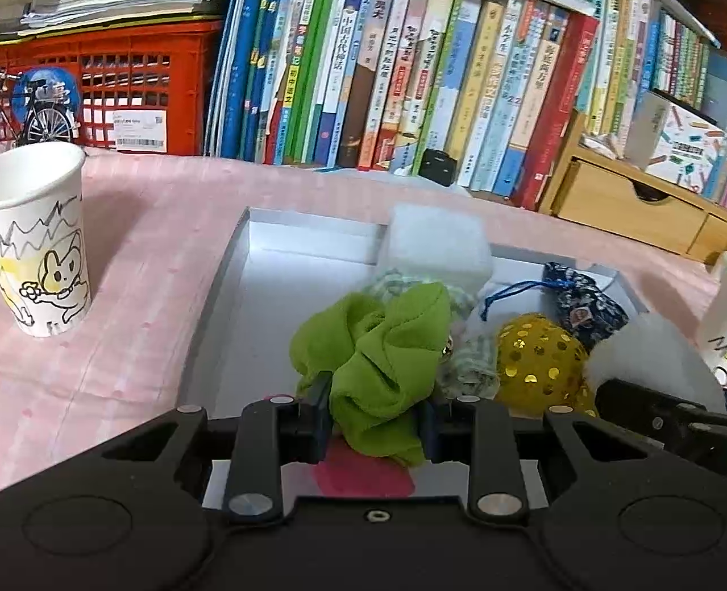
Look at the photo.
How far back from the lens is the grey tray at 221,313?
21.6 centimetres
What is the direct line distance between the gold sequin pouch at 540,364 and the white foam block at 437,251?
8.3 centimetres
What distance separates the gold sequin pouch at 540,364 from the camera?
20.6 centimetres
